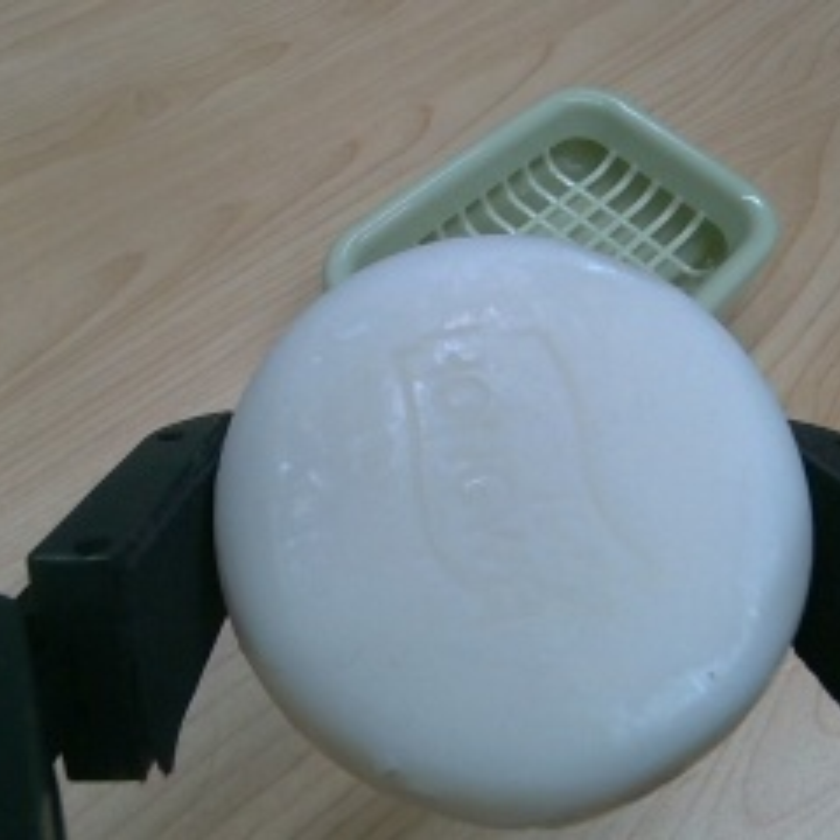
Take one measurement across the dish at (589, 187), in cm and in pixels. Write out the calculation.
Actual size ~ 10.5 cm
Edges: (417, 184), (776, 210)
Size in pixels = sqrt((776 - 417)**2 + (210 - 184)**2) = 360 px
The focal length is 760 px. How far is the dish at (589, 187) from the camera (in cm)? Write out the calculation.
Depth = focal length * actual size / size in pixels = 760 * 10.5 / 360 = 22.2 cm
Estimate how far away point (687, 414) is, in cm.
7.8
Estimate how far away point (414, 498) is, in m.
0.075
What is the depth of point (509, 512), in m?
0.075
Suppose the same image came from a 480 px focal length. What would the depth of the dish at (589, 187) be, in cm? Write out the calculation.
Depth = focal length * actual size / size in pixels = 480 * 10.5 / 360 = 14.0 cm
